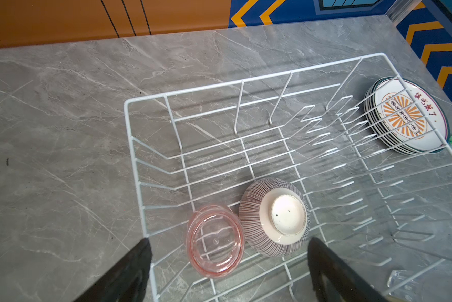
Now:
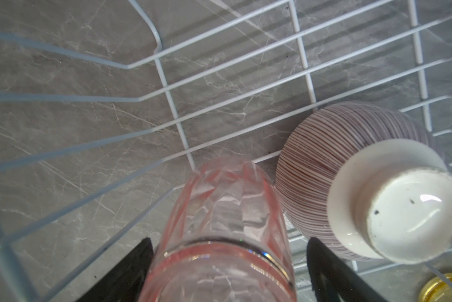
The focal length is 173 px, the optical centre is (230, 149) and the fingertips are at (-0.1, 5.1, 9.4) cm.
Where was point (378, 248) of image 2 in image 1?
[278, 229]
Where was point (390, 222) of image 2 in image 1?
[282, 219]
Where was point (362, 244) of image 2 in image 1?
[271, 228]
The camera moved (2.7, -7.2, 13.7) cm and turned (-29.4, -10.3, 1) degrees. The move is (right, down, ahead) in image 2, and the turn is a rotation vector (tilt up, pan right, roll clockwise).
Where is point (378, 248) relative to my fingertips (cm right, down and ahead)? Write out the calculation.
Same point in image 1: (278, 229)
Lens distortion: small
Without the rotation = (278, 229) rotated by (29.4, 10.3, -1) degrees = (308, 136)
Shift in y = 136 - 248 = -112 px
Pixels from centre = 136 - 149 = -13 px
Depth = (focal length * move down - pixels from centre * move ahead) / shift = (173 * (-7.2) - (-13) * 13.7) / (-112) = (-1245.6 - (-178.1)) / (-112) = -1067.5 / (-112) = 9.5 cm
Right of the camera ≈ 8.2 cm
Down from the camera ≈ 5.1 cm
Offset = (right, down, depth) - fingertips = (8.2, 5.1, 9.5) - (-0.1, 5.1, 9.4) = (8.3, 0.0, 0.1) cm
Would the fingertips close on that exact spot? no
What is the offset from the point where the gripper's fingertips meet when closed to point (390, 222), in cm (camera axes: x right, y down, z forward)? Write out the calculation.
Same point in image 1: (282, 219)
Lens distortion: small, but non-square pixels can throw off triangulation
Depth ≈ 9.1 cm
Right of the camera ≈ 8.5 cm
Down from the camera ≈ 3.6 cm
Offset = (right, down, depth) - fingertips = (8.5, 3.6, 9.1) - (-0.1, 5.1, 9.4) = (8.6, -1.5, -0.3) cm
Would the fingertips close on that exact spot? no
